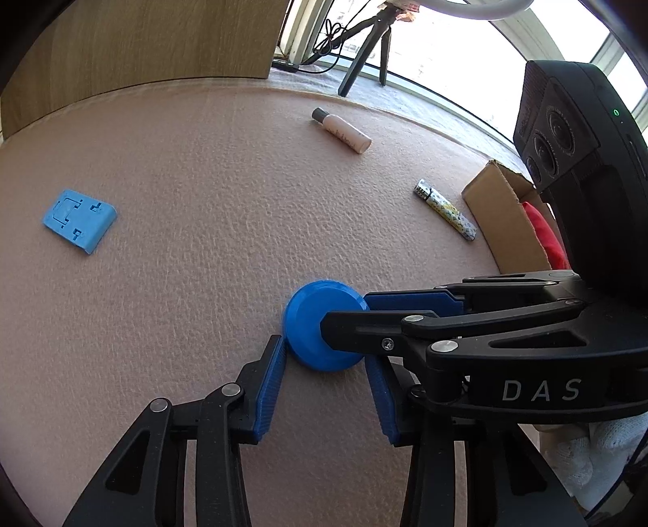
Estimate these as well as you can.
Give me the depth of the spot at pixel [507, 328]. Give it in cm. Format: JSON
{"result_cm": 5.9}

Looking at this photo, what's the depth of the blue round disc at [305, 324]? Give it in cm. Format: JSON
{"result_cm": 12.0}

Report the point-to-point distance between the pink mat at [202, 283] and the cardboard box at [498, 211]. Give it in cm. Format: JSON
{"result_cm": 28.7}

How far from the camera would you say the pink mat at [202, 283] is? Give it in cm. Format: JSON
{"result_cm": 12.8}

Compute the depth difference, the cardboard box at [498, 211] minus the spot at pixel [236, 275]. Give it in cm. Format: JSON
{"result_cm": 8.3}

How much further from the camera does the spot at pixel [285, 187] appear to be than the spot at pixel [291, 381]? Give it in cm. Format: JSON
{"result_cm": 5.6}

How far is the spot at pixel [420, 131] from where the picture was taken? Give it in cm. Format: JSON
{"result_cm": 32.2}

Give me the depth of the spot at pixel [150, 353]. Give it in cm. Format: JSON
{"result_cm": 10.2}

